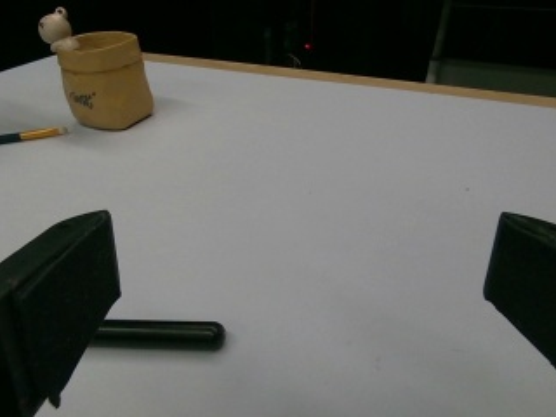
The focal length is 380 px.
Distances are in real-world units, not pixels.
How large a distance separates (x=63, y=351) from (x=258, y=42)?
1711mm

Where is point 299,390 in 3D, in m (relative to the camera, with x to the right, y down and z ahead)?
(0.009, 0.073, 0.151)

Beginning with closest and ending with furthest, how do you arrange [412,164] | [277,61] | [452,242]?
1. [452,242]
2. [412,164]
3. [277,61]

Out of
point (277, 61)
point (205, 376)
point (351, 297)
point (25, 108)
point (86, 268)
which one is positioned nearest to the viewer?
point (86, 268)

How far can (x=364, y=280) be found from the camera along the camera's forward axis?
0.198m

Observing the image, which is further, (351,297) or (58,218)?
(58,218)

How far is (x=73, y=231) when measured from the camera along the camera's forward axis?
0.242ft

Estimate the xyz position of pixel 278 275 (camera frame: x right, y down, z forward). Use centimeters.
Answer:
(0.0, 3.6, 20.3)

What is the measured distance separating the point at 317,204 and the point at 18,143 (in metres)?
0.300

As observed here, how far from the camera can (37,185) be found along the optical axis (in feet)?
0.953

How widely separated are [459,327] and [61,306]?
165 mm

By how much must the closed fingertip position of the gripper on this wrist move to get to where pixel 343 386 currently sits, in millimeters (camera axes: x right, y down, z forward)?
(21, 65, 39)

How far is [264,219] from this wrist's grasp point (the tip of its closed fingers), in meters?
0.131

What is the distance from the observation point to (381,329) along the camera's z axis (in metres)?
0.173

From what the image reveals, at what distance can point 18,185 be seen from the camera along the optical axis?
0.957ft

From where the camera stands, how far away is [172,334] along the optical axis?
0.163 metres

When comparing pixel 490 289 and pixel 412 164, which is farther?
pixel 412 164

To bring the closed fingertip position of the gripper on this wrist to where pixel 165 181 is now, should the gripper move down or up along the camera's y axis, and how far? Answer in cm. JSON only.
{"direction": "up", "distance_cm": 2.7}

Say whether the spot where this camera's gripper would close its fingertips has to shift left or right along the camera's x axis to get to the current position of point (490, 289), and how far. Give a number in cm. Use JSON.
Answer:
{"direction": "right", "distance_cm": 4.5}

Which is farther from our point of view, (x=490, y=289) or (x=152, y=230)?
(x=152, y=230)

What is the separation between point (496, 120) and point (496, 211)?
148mm

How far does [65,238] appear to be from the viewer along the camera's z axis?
71 millimetres

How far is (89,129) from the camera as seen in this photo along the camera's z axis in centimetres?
37.2

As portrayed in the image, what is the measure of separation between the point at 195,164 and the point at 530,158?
259mm

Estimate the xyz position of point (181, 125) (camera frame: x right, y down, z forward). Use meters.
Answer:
(-0.095, -0.081, 0.370)

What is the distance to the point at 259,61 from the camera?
165.4cm

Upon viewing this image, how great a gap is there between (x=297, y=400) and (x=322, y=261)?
79mm
